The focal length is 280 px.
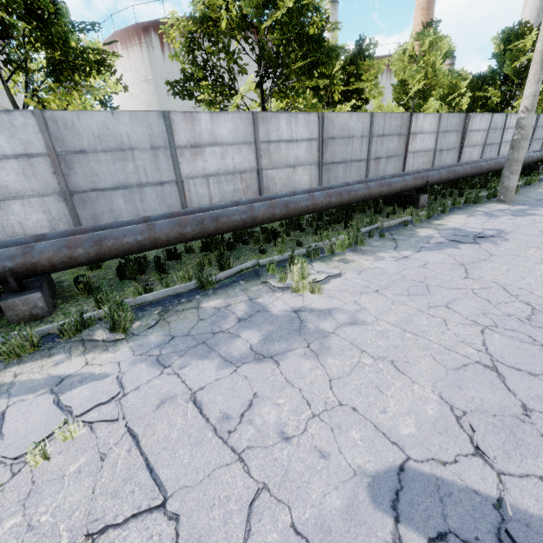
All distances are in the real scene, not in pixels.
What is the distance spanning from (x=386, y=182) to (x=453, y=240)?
129 inches

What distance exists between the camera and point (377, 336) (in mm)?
3902

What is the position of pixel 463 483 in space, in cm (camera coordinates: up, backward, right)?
(-166, -218, 151)

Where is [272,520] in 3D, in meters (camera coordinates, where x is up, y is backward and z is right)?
(-1.83, -2.06, 0.01)

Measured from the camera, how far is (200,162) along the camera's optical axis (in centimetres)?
874

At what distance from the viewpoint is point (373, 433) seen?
261 centimetres

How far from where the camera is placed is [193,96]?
12.9m

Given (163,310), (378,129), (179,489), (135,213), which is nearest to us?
(179,489)

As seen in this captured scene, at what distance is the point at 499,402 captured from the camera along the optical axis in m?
2.80

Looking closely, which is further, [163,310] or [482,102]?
[482,102]

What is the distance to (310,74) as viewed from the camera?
37.0 ft

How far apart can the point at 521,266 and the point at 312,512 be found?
6.22 metres

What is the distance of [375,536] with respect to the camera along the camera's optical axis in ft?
6.33

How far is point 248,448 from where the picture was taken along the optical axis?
257cm

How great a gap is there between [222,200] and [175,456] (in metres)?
8.15

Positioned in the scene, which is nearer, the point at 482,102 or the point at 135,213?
the point at 135,213

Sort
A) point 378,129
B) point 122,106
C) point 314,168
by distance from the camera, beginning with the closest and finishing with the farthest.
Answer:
point 314,168 → point 378,129 → point 122,106

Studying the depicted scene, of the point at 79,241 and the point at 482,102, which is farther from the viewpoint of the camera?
the point at 482,102

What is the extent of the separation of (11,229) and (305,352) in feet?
25.2

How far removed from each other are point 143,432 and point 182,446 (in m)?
0.46

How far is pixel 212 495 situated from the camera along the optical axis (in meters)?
2.21

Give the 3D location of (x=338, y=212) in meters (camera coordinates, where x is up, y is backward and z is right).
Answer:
(2.03, -9.48, 2.30)

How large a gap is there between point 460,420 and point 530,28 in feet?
106
